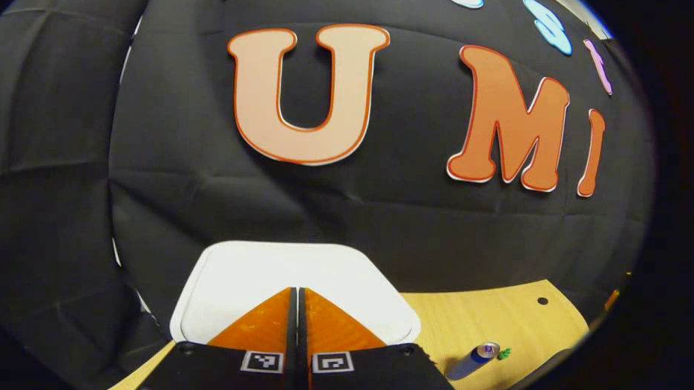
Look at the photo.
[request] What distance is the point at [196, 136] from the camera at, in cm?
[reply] 45.5 centimeters.
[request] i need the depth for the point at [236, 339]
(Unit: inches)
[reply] 3.3 inches.
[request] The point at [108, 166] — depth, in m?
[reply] 0.377 meters.
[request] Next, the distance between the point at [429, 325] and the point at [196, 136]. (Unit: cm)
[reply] 81.6 centimeters.
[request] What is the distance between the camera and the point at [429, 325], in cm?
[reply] 54.4 centimeters.
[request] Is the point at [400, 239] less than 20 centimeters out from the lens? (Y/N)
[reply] N.
